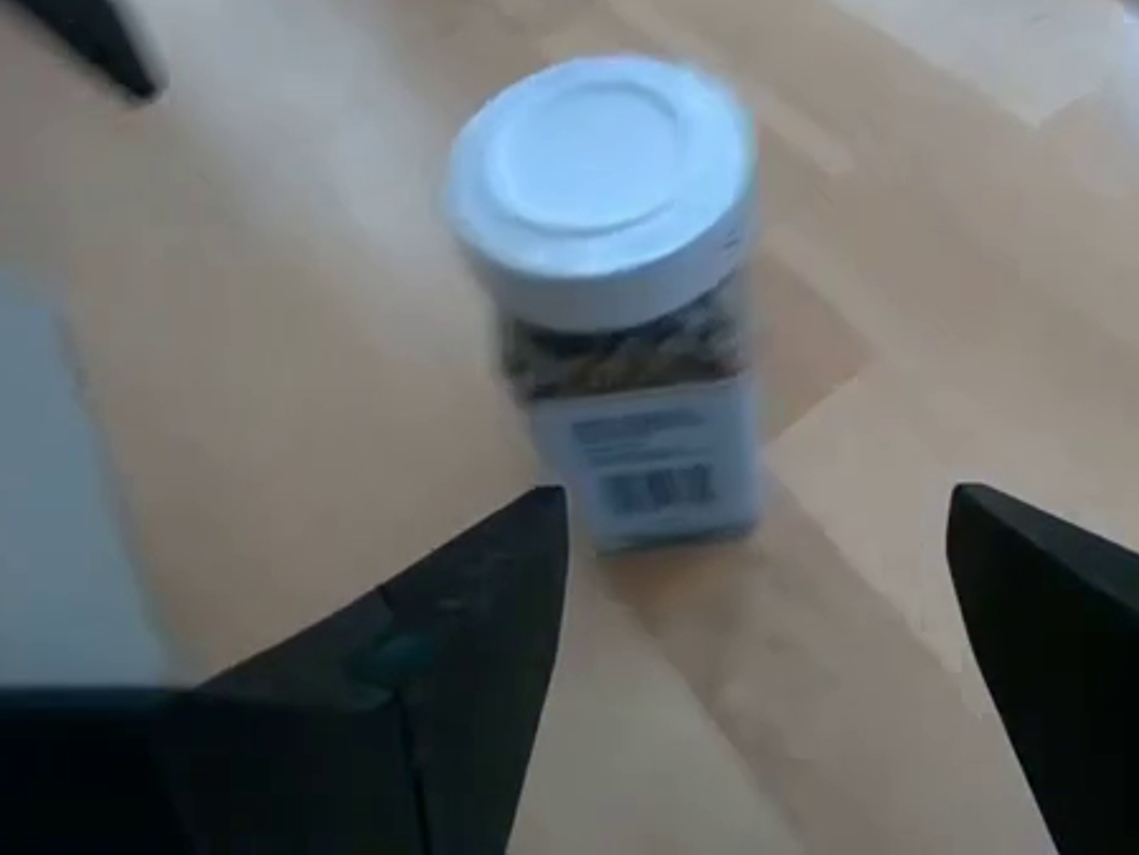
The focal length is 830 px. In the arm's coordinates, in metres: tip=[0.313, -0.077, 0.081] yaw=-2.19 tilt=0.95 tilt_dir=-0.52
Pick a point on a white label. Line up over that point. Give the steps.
White label: at (645, 450)
Going straight down, the gripper lands at: (777, 700)
Offset right in the picture ≈ -0.021 m
Offset up in the picture ≈ 0.033 m
Picture right, in the arm's axes = (cos(yaw), sin(yaw)) = (cos(-2.19), sin(-2.19)) = (-0.580, -0.814)
Picture up, in the arm's axes = (-sin(yaw), cos(yaw)) = (0.814, -0.580)
Move = offset right × picture right + offset up × picture up = -0.021 × (-0.580, -0.814) + 0.033 × (0.814, -0.580) = (0.039, -0.002) m
New position = tip + move = (0.313, -0.077) + (0.039, -0.002) = (0.352, -0.079) m
Distance to move = √(0.039² + (-0.002)²) = 0.039 m
Lined up already (within 0.02 m)? 0.039 ≥ 0.02, so no
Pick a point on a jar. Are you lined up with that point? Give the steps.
Jar: at (602, 186)
Going straight down, the gripper lands at: (777, 700)
Offset right in the picture ≈ -0.019 m
Offset up in the picture ≈ 0.048 m
Picture right, in the arm's axes = (cos(yaw), sin(yaw)) = (cos(-2.19), sin(-2.19)) = (-0.580, -0.814)
Picture up, in the arm's axes = (-sin(yaw), cos(yaw)) = (0.814, -0.580)
Move = offset right × picture right + offset up × picture up = -0.019 × (-0.580, -0.814) + 0.048 × (0.814, -0.580) = (0.050, -0.012) m
New position = tip + move = (0.313, -0.077) + (0.050, -0.012) = (0.363, -0.089) m
Distance to move = √(0.050² + (-0.012)²) = 0.051 m
Lined up (within 0.02 m)? 0.051 ≥ 0.02, so no
